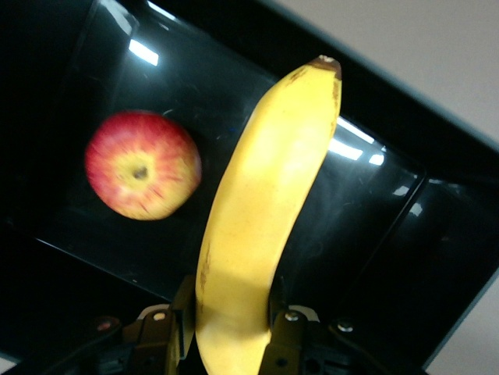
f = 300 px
Moving the apple horizontally to reach the banana: right or left?
right
Using the apple as the baseline, is the banana farther from the camera or closer to it?
closer
For grasp planning: is the width of the apple less than 5 centimeters? Answer yes or no.
no
